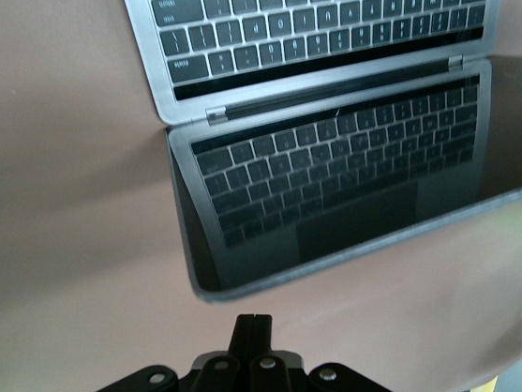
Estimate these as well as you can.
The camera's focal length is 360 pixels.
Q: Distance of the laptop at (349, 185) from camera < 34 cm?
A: yes
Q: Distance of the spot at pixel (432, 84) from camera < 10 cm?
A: no
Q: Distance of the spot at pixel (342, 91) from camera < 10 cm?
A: no
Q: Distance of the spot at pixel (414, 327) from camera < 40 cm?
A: no
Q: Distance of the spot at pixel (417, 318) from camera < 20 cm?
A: no
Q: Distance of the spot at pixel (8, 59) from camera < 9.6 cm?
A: no
